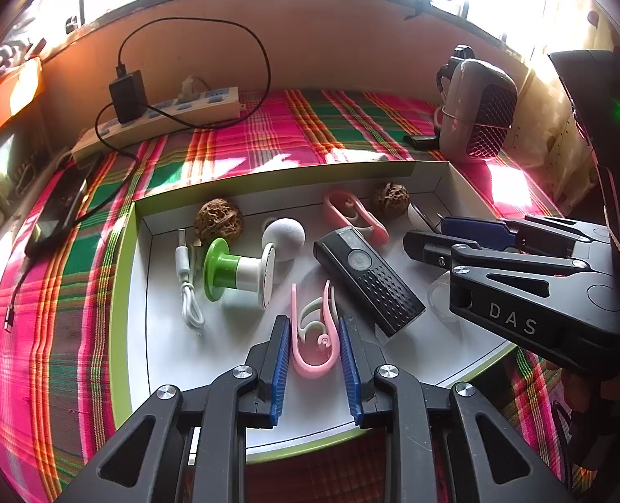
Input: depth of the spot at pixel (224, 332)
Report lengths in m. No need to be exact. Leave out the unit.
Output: 0.12
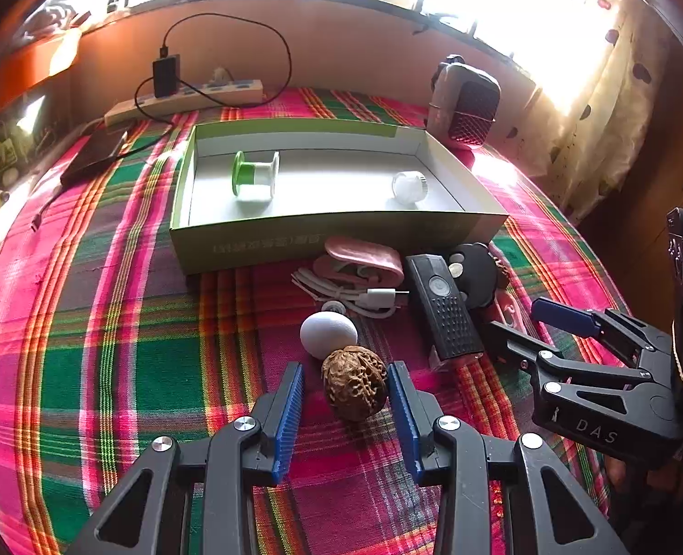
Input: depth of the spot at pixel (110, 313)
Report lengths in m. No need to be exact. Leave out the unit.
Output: 0.12
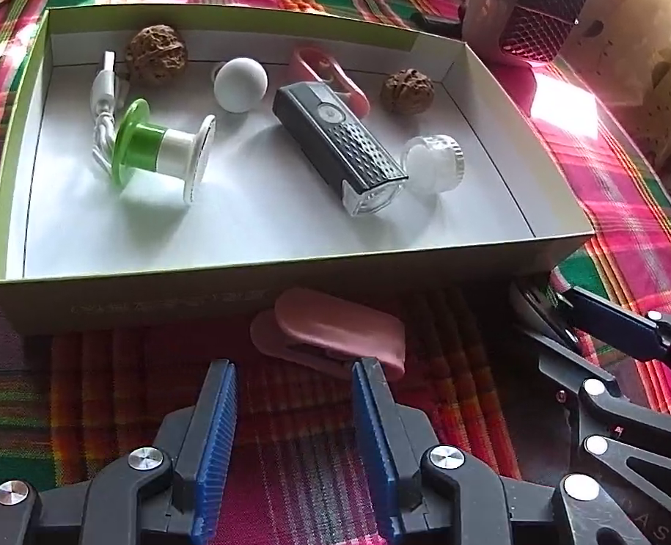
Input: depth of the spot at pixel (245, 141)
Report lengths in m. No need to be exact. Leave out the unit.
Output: 0.19
